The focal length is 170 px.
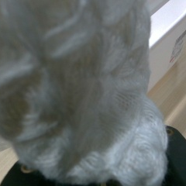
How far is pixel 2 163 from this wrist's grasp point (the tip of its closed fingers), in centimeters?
15.8

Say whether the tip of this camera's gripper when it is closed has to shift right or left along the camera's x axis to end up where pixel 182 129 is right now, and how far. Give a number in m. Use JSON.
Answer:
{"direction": "right", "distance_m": 0.074}

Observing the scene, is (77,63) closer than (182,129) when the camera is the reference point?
Yes

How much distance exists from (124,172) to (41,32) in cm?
5.2

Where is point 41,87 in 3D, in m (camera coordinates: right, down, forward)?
(-0.017, -0.002, 0.057)

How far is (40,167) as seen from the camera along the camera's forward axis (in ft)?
0.207

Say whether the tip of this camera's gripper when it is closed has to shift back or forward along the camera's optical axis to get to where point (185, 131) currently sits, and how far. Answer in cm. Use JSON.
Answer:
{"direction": "forward", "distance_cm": 5.3}

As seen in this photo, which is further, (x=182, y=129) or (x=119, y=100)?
(x=182, y=129)

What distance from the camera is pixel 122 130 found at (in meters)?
0.060

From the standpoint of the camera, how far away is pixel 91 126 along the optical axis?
0.061 meters

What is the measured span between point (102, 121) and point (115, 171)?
0.018m

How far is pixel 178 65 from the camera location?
0.209m

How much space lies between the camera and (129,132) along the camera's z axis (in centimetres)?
6.0

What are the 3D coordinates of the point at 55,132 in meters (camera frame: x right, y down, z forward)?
(-0.013, 0.014, 0.061)

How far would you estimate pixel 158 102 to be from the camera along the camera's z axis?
0.613ft

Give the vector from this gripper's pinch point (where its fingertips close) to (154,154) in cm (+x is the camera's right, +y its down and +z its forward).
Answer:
(0.5, 2.0, -5.3)

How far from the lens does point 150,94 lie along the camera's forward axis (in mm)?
195

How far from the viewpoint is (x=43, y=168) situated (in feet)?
0.206

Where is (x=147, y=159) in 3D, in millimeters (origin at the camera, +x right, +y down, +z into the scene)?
(19, 23, 57)

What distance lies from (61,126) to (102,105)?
16 millimetres

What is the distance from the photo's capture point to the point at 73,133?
0.061m

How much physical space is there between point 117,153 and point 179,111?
14.6cm
